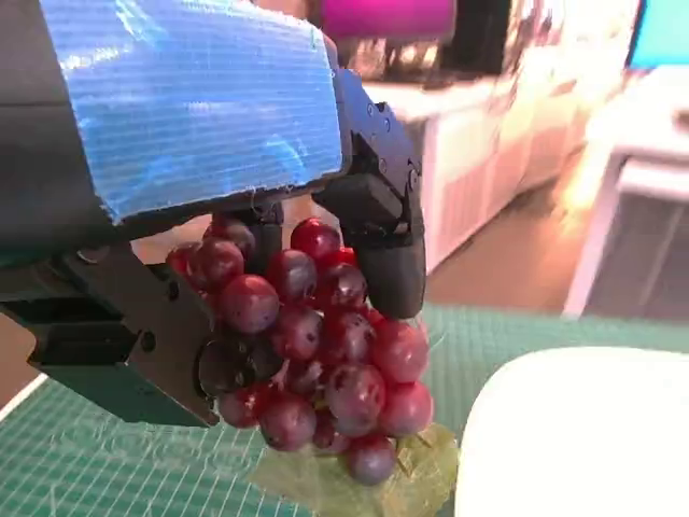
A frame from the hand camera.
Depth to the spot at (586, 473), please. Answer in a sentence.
The estimated depth of the spot at (586, 473) from the camera is 8.8in.
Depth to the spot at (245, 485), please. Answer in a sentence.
The estimated depth of the spot at (245, 485) from the camera is 8.8in.
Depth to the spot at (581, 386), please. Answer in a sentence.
The estimated depth of the spot at (581, 386) from the camera is 9.1in.
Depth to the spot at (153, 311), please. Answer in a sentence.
The estimated depth of the spot at (153, 311) from the camera is 3.1in.
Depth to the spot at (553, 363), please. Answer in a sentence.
The estimated depth of the spot at (553, 363) from the camera is 8.6in.
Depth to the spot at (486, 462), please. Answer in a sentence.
The estimated depth of the spot at (486, 462) from the camera is 6.8in.
